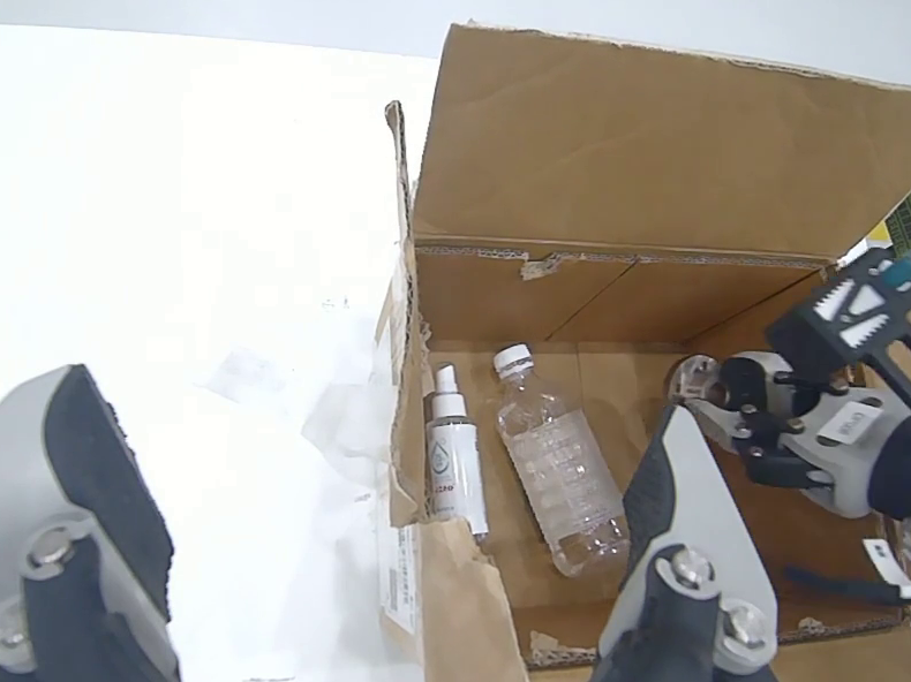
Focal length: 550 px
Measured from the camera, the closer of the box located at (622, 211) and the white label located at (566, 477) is the box.
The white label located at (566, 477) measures 65 millimeters across.
